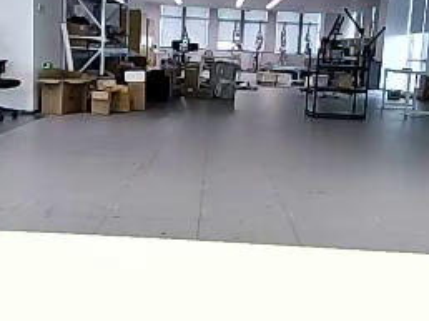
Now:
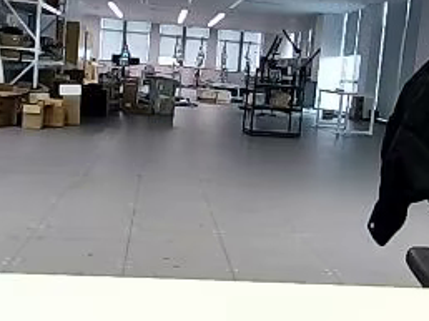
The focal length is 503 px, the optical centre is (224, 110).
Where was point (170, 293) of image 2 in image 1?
[278, 260]
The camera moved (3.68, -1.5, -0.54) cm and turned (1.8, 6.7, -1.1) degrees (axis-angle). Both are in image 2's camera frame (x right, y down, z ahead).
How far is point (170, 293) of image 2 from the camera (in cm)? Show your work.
Same point in image 1: (278, 260)
Lens distortion: small
Corrected for the turn = (278, 260) rotated by (-1.8, -6.7, 1.1) degrees = (216, 277)
Shift in x = 216 - 170 = 46 px
Pixels from centre = 216 - 224 = -8 px
Depth = (focal length · move right - pixels from centre · move ahead) / shift = (503 · 3.68 - (-8) · (-0.54)) / 46 = (1851.04 - 4.32) / 46 = 1846.72 / 46 = 40.1 cm
